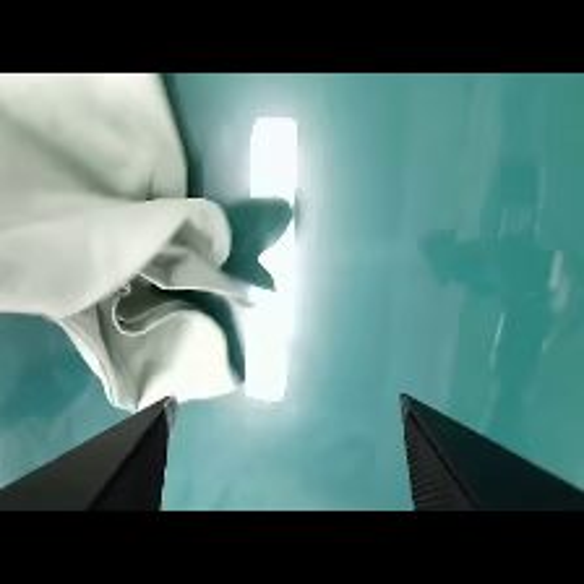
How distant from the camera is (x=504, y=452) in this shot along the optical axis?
4.92 inches

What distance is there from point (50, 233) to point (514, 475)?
0.27m

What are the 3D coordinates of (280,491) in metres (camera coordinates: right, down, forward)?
(0.019, 0.120, 0.428)

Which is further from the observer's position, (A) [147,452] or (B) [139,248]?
(B) [139,248]

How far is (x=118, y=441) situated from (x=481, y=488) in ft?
0.25

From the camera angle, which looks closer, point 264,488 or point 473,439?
point 473,439

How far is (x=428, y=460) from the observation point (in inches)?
5.53

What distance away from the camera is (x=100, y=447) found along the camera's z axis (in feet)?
0.43

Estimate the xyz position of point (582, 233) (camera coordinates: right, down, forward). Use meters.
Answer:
(0.175, -0.048, 0.319)

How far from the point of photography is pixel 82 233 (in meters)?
0.32

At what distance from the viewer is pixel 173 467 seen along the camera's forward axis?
17.88 inches

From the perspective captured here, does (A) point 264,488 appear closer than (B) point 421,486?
No

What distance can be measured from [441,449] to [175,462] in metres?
0.35

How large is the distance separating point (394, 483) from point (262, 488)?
0.10 meters

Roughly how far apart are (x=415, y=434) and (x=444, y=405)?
236mm

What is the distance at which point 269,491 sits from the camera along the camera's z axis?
0.43 meters

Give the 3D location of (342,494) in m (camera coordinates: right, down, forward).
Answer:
(0.061, 0.117, 0.411)

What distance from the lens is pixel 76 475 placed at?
0.385ft

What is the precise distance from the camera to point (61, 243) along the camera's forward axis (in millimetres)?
321

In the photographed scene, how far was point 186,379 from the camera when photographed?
0.40m
